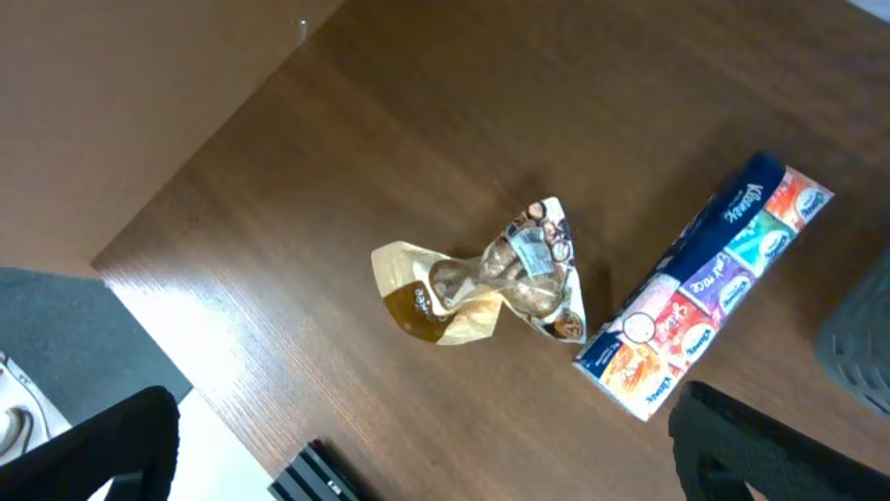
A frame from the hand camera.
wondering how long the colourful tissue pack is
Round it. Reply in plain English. It measures roughly 26 centimeters.
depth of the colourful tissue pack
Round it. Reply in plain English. The depth is 39 centimeters.
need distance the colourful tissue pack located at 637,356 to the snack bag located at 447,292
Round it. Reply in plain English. I'd say 18 centimeters.
